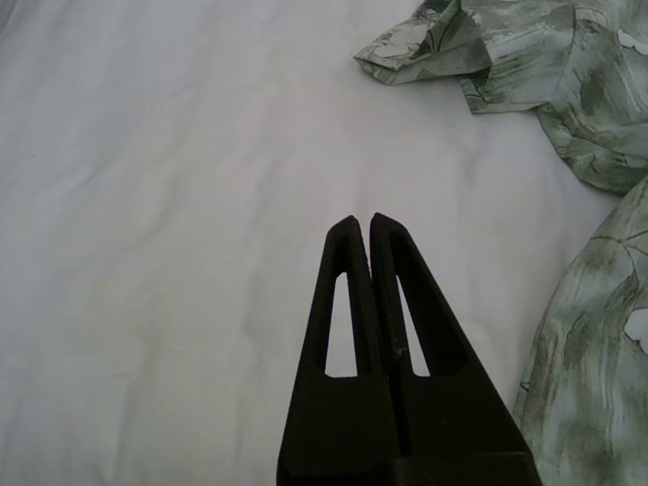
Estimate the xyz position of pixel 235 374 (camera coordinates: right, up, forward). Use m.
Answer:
(-0.048, -0.072, 0.256)

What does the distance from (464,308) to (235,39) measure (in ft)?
0.93

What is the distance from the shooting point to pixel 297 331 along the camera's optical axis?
0.27m

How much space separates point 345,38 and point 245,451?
31.9cm

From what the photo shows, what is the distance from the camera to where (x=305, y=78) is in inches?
14.44

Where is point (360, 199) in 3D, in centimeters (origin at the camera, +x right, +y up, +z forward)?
(2.4, 2.8, 30.9)

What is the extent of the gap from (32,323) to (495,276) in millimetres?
267

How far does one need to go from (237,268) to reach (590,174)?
22.5cm

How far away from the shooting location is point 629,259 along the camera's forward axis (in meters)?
0.25

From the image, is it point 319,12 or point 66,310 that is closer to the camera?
point 66,310

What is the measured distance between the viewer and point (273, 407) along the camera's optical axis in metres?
0.25

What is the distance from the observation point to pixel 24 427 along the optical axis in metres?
0.24

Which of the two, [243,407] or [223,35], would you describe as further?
[223,35]

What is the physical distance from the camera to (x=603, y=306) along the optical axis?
25.7 centimetres

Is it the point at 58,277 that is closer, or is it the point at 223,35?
the point at 58,277

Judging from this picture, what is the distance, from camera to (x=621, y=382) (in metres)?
0.24

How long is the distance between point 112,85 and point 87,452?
0.26 m

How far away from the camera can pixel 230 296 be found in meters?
0.28

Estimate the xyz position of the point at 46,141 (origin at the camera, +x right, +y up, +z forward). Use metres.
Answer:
(-0.195, 0.071, 0.334)

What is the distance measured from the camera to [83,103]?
35.3 centimetres

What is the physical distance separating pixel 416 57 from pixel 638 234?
0.621 feet
